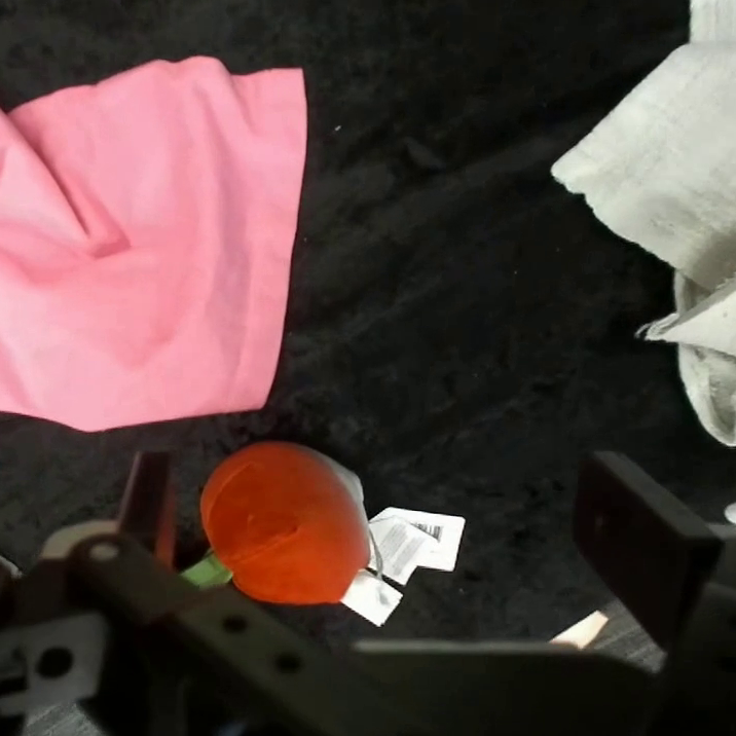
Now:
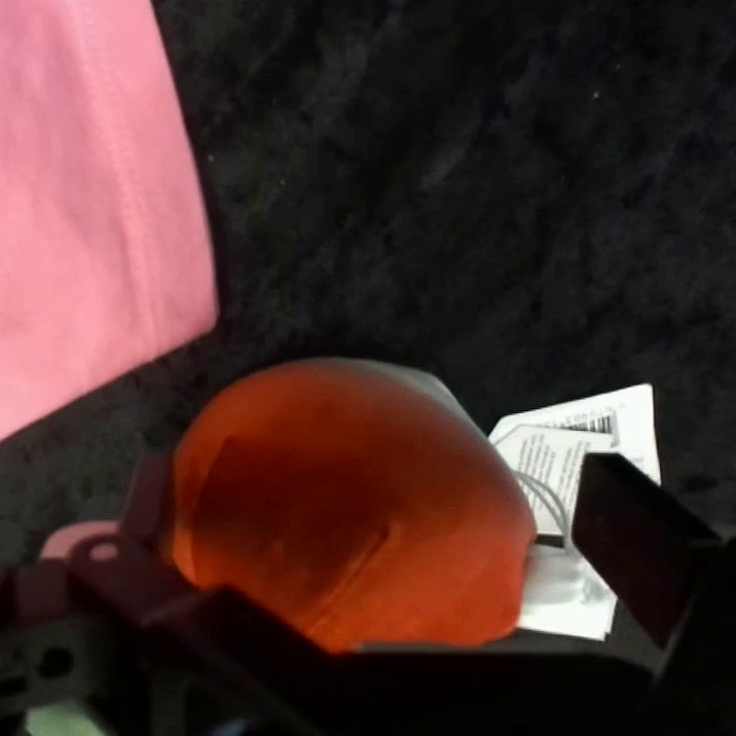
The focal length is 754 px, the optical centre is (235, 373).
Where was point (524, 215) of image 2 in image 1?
[426, 413]
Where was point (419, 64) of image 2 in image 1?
[400, 329]
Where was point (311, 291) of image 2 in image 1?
[314, 409]
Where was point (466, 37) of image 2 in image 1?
[425, 326]
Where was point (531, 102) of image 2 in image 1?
[445, 365]
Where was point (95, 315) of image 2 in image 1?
[211, 386]
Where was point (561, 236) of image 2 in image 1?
[440, 429]
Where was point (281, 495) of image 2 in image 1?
[268, 498]
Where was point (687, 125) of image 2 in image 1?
[512, 402]
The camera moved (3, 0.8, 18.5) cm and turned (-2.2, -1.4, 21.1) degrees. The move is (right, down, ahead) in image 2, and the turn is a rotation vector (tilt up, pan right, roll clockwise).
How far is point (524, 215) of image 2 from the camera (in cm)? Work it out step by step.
Match in image 1: (426, 413)
Lens distortion: small
Corrected for the turn = (426, 413) rotated by (2.2, 1.4, -21.1) degrees = (442, 310)
Shift in y = 310 - 215 = 95 px
Pixels from centre = 310 - 373 = -63 px
Depth = (focal length * move down - pixels from centre * move ahead) / shift = (754 * 0.8 - (-63) * 18.5) / 95 = (603.2 - (-1165.5)) / 95 = 1768.7 / 95 = 18.6 cm
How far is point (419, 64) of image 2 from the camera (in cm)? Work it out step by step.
Match in image 1: (400, 329)
Lens distortion: small
Corrected for the turn = (400, 329) rotated by (2.2, 1.4, -21.1) degrees = (387, 240)
Shift in y = 240 - 64 = 176 px
Pixels from centre = 240 - 373 = -133 px
Depth = (focal length * move down - pixels from centre * move ahead) / shift = (754 * 0.8 - (-133) * 18.5) / 176 = (603.2 - (-2460.5)) / 176 = 3063.7 / 176 = 17.4 cm
